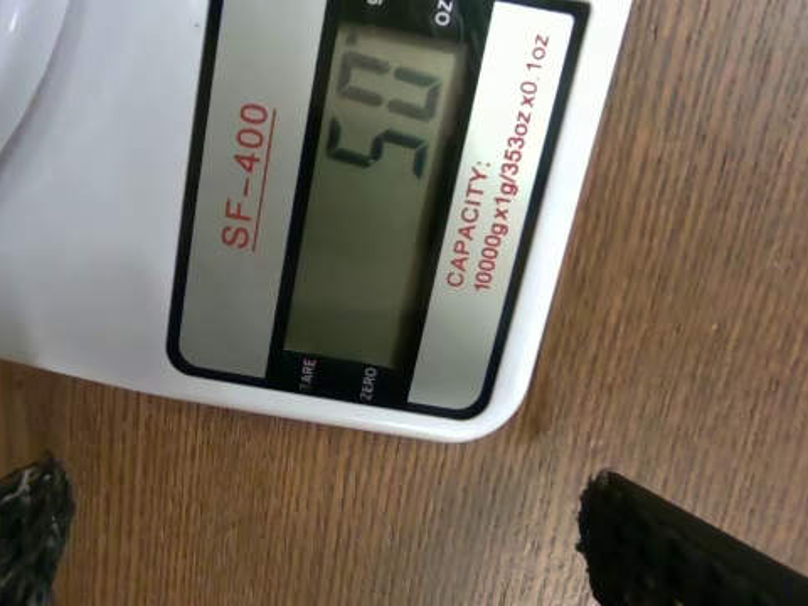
Input: As seen by the hand camera, should the hand move up or down to line up on the display at (396, 69)?
Output: Nudge it up.
Input: After a 3 centimetres push forward along its pointing axis, is the end effector still shy of the scale at (337, 244)? (yes/no)
Output: no
Input: What lateral correction lines the TCP up with the display at (396, 69) in centimeters? Round it.
Output: Maybe 1 centimetre right.
